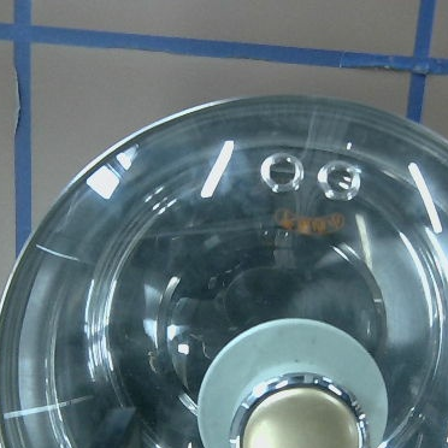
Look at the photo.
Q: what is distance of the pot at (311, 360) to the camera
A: about 18.7cm
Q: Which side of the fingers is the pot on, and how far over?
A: right 0.2cm
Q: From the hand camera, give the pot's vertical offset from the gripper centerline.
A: up 0.8cm
